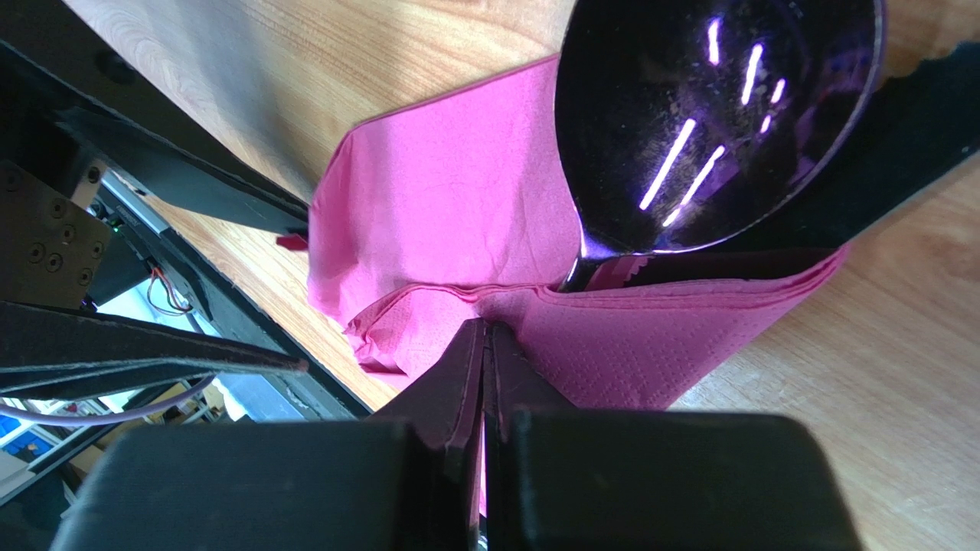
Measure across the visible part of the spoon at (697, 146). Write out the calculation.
Real size ≈ 4.2 cm
Edge pixels: (558, 146), (839, 146)
Size in the image = 839 - 558 = 281 px
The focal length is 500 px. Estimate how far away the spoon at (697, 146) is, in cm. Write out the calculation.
Distance = focal length · real size / size in the image = 500 · 4.2 / 281 = 7.5 cm
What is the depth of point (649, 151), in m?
0.080
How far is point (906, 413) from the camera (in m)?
0.083
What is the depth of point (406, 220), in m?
0.143
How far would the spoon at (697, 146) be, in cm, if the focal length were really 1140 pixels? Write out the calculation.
Distance = focal length · real size / size in the image = 1140 · 4.2 / 281 = 17.0 cm
